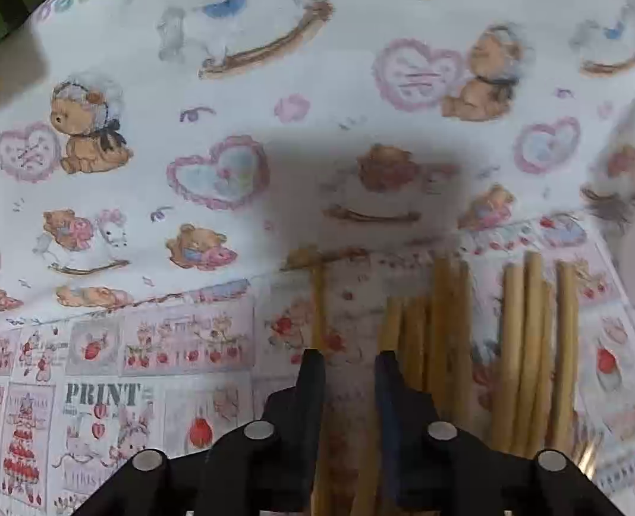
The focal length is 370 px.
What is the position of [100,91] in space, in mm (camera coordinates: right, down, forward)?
(-64, -48, 85)

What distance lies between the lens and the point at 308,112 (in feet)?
0.34

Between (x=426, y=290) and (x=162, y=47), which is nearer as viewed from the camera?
(x=162, y=47)

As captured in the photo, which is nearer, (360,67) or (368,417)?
(360,67)

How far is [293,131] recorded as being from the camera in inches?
4.34

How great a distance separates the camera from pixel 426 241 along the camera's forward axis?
16.5 cm

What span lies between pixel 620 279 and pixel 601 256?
0.02 m

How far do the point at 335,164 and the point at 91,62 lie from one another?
3.42 inches

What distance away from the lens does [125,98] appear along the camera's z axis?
8.9 centimetres

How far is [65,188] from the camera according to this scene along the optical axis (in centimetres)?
10.8

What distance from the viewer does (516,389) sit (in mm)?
117

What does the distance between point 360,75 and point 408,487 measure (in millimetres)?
107

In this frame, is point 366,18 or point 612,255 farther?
point 612,255

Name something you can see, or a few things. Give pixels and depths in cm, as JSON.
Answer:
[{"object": "printed tabletop", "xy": [107, 393], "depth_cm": 14.8}, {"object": "chopsticks", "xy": [429, 345], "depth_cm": 13.4}]

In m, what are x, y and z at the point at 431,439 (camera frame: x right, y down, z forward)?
(0.026, 0.042, 0.074)

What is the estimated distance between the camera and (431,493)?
64mm

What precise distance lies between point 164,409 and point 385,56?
6.21 inches

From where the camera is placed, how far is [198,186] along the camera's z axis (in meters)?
0.12
